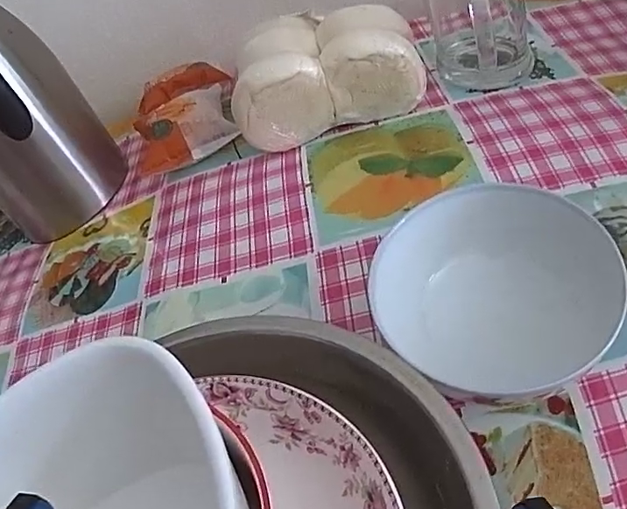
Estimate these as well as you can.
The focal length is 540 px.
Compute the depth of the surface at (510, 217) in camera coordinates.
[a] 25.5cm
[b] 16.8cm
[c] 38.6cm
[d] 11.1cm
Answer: a
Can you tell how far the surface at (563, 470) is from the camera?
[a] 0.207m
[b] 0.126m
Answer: a
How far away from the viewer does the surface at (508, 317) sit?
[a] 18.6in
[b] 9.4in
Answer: b
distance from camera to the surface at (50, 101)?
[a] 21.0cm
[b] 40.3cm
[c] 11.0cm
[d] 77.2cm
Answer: b
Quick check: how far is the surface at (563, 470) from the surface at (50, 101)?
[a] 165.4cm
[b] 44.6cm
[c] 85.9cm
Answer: b
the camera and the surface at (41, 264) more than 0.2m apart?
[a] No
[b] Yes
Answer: b
